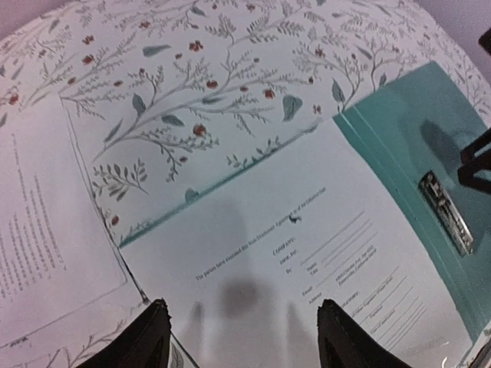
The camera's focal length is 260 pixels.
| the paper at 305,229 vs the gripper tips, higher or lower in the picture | Higher. |
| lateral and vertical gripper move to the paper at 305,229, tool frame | Right by 1.9 in, down by 1.3 in. |
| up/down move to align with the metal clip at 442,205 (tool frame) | Down by 1.1 in. |
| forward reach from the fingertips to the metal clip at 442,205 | 4.9 in. |
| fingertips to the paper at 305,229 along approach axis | 4.1 in. |
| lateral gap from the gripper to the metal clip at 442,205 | Right by 8.1 in. |
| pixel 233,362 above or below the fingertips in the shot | Below. |
